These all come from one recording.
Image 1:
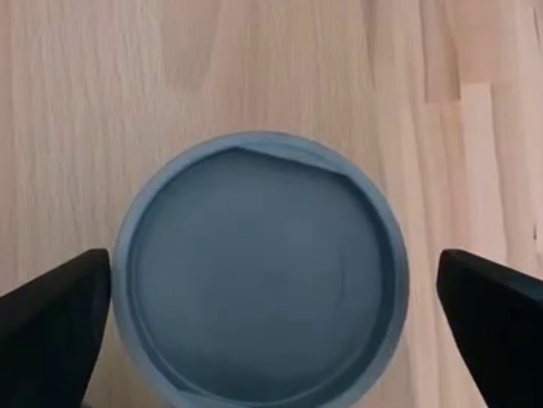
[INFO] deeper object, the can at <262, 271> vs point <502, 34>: point <502, 34>
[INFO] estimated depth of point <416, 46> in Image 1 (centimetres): 35.9
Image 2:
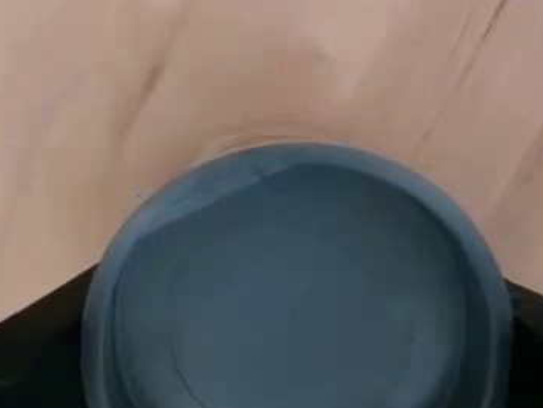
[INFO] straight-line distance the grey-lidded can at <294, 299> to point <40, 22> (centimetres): 8.5
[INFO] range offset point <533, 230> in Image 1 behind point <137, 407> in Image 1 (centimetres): 18.7
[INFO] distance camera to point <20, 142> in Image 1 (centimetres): 17.9
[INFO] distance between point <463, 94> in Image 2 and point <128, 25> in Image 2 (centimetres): 8.0
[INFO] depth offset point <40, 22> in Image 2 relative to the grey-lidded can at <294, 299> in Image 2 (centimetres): 3.1
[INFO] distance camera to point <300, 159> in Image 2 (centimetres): 7.0
